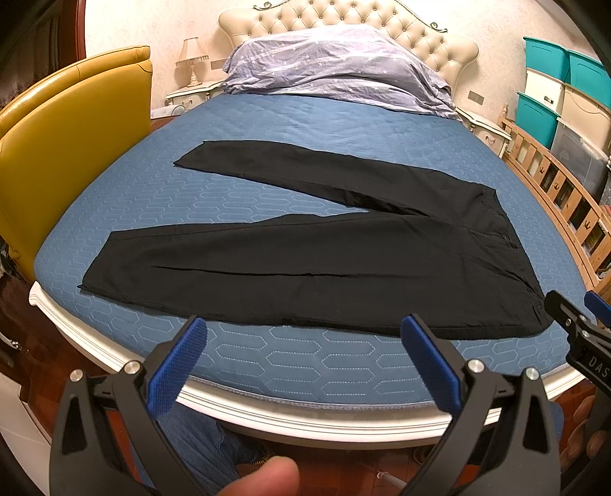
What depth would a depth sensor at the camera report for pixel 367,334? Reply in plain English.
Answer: Estimated at 28.1 cm.
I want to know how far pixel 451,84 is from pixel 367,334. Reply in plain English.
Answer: My estimate is 209.3 cm.
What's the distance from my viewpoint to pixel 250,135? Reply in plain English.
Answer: The camera is 68.5 cm from pixel 250,135.
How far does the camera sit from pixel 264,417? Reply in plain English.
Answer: 23.5 cm or so.
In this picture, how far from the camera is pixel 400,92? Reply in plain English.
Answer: The camera is 102.5 cm from pixel 400,92.
